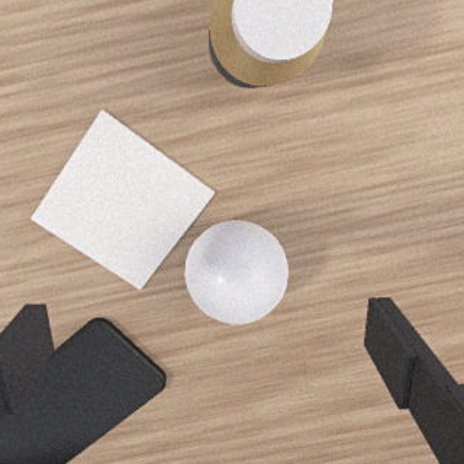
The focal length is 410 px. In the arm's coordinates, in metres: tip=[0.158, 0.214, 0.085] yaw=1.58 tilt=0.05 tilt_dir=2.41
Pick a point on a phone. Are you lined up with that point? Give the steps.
Phone: at (74, 402)
Going straight down, the gripper lands at: (206, 235)
Offset right in the picture: about -0.093 m
Offset up in the picture: about -0.124 m
Picture right, in the arm's axes = (cos(yaw), sin(yaw)) = (cos(1.58), sin(1.58)) = (-0.009, 1.000)
Picture up, in the arm's axes = (-sin(yaw), cos(yaw)) = (-1.000, -0.009)
Move = offset right * picture right + offset up * picture up = -0.093 * (-0.009, 1.000) + (-0.124) * (-1.000, -0.009) = (0.125, -0.092) m
Target = tip + move = (0.158, 0.214) + (0.125, -0.092) = (0.283, 0.122) m
Distance to move = sqrt(0.125^2 + (-0.092)^2) = 0.155 m
Lined up (within 0.02 m)? 0.155 >= 0.02, so no
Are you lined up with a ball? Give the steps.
Ball: at (237, 271)
Going straight down, the gripper lands at: (206, 235)
Offset right in the picture: about 0.015 m
Offset up in the picture: about -0.012 m
Picture right, in the arm's axes = (cos(yaw), sin(yaw)) = (cos(1.58), sin(1.58)) = (-0.009, 1.000)
Picture up, in the arm's axes = (-sin(yaw), cos(yaw)) = (-1.000, -0.009)
Move = offset right * picture right + offset up * picture up = 0.015 * (-0.009, 1.000) + (-0.012) * (-1.000, -0.009) = (0.012, 0.015) m
Target = tip + move = (0.158, 0.214) + (0.012, 0.015) = (0.170, 0.229) m
Distance to move = sqrt(0.012^2 + 0.015^2) = 0.019 m
Lined up (within 0.02 m)? 0.019 < 0.02, so yes
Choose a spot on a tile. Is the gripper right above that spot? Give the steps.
Tile: at (122, 200)
Going straight down, the gripper lands at: (206, 235)
Offset right in the picture: about -0.049 m
Offset up in the picture: about 0.013 m
Picture right, in the arm's axes = (cos(yaw), sin(yaw)) = (cos(1.58), sin(1.58)) = (-0.009, 1.000)
Picture up, in the arm's axes = (-sin(yaw), cos(yaw)) = (-1.000, -0.009)
Move = offset right * picture right + offset up * picture up = -0.049 * (-0.009, 1.000) + 0.013 * (-1.000, -0.009) = (-0.013, -0.049) m
Target = tip + move = (0.158, 0.214) + (-0.013, -0.049) = (0.145, 0.165) m
Distance to move = sqrt((-0.013)^2 + (-0.049)^2) = 0.051 m
Lined up (within 0.02 m)? 0.051 >= 0.02, so no
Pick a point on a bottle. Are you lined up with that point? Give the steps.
Bottle: at (268, 22)
Going straight down, the gripper lands at: (206, 235)
Offset right in the picture: about 0.023 m
Offset up in the picture: about 0.091 m
Picture right, in the arm's axes = (cos(yaw), sin(yaw)) = (cos(1.58), sin(1.58)) = (-0.009, 1.000)
Picture up, in the arm's axes = (-sin(yaw), cos(yaw)) = (-1.000, -0.009)
Move = offset right * picture right + offset up * picture up = 0.023 * (-0.009, 1.000) + 0.091 * (-1.000, -0.009) = (-0.091, 0.022) m
Target = tip + move = (0.158, 0.214) + (-0.091, 0.022) = (0.067, 0.236) m
Distance to move = sqrt((-0.091)^2 + 0.022^2) = 0.094 m
Lined up (within 0.02 m)? 0.094 >= 0.02, so no
